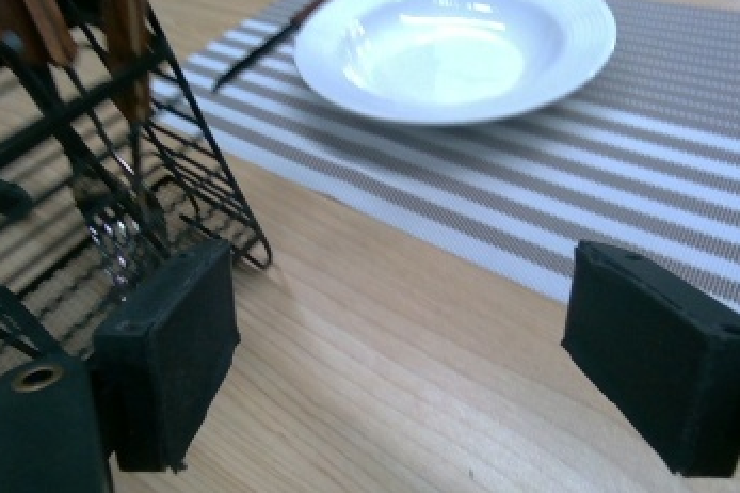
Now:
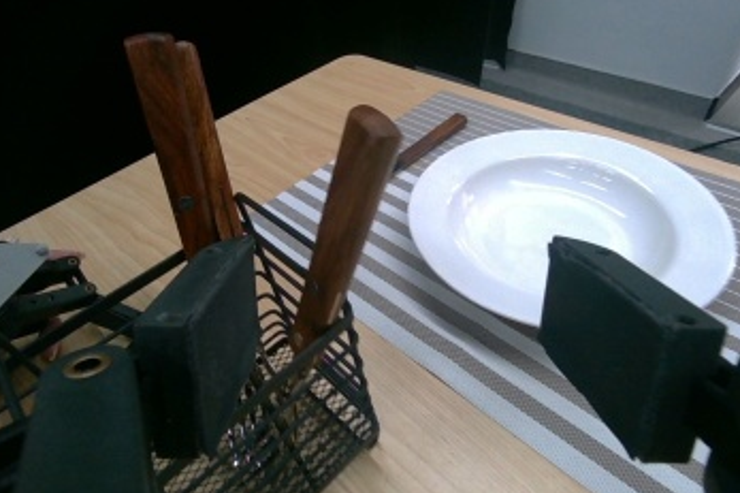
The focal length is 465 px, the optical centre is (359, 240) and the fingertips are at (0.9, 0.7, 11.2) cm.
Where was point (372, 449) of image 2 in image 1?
[268, 269]
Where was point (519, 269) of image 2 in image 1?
[410, 89]
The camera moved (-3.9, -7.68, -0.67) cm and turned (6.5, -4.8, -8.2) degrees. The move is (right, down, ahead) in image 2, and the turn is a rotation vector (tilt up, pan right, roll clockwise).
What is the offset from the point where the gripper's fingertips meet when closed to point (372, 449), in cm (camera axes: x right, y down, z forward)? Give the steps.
Same point in image 1: (268, 269)
Lens distortion: small
Corrected for the turn = (268, 269) rotated by (-6.5, 4.8, 8.2) degrees = (300, 311)
Shift in y = 311 - 449 = -138 px
Pixels from centre = 311 - 240 = 71 px
Depth = (focal length * move down - pixels from centre * move ahead) / shift = (465 * (-7.68) - 71 * (-0.67)) / (-138) = (-3571.2 - (-47.57)) / (-138) = -3523.63 / (-138) = 25.5 cm
Right of the camera = (x - centre x) * depth / focal length = (372 - 359) * 25.5 / 465 = 0.7 cm
Down from the camera = (y - centre y) * depth / focal length = (449 - 240) * 25.5 / 465 = 11.5 cm
From the fingertips = (right, down, depth) - fingertips = (0.7, 11.5, 25.5) - (0.9, 0.7, 11.2) = (-0.2, 10.8, 14.3) cm
Is that point where the fingertips would close? no
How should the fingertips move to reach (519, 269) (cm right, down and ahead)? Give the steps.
Same point in image 1: (410, 89)
Lens distortion: small
Corrected for the turn = (410, 89) rotated by (-6.5, 4.8, 8.2) degrees = (465, 155)
Shift in y = 155 - 269 = -114 px
Pixels from centre = 155 - 240 = -85 px
Depth = (focal length * move down - pixels from centre * move ahead) / shift = (465 * (-7.68) - (-85) * (-0.67)) / (-114) = (-3571.2 - 56.95) / (-114) = -3628.15 / (-114) = 31.8 cm
Right of the camera = (x - centre x) * depth / focal length = (519 - 359) * 31.8 / 465 = 10.9 cm
Down from the camera = (y - centre y) * depth / focal length = (269 - 240) * 31.8 / 465 = 2.0 cm
From the fingertips = (right, down, depth) - fingertips = (10.9, 2.0, 31.8) - (0.9, 0.7, 11.2) = (10.0, 1.3, 20.6) cm
Is that point where the fingertips would close? no
